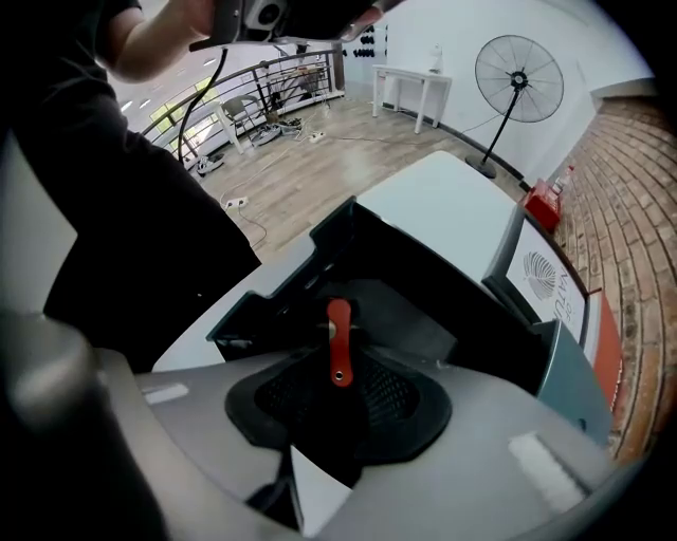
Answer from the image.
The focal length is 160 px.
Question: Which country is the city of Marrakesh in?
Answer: Marrakesh is in Morocco.

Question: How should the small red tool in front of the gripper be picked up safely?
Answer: Grip it gently by the middle of its body and keep clear of the ends, in case one holds a blade.

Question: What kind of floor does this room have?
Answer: The room has a light, wood-look plank floor.

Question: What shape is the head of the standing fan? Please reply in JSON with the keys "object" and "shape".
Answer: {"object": "standing fan head", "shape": "round"}

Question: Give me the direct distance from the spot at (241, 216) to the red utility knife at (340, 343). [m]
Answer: 1.38

